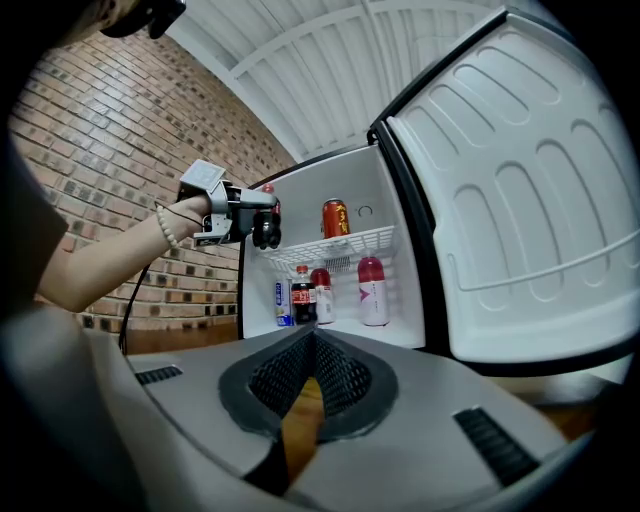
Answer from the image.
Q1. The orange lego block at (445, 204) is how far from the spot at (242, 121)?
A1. not in frame

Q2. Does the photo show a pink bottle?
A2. yes

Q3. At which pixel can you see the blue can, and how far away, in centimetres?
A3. (285, 302), 39.5 cm

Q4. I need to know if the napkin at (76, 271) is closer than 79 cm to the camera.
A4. no napkin visible

